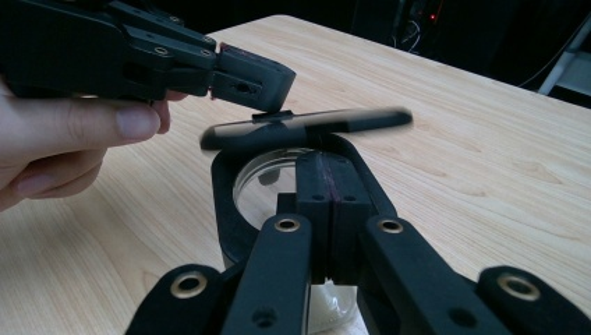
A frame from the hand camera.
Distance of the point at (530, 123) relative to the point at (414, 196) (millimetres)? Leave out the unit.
195
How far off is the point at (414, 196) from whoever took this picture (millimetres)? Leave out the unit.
243
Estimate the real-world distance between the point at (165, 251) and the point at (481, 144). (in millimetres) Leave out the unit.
298
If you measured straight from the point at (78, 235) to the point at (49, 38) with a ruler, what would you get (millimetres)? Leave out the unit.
156
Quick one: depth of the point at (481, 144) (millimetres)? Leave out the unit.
297
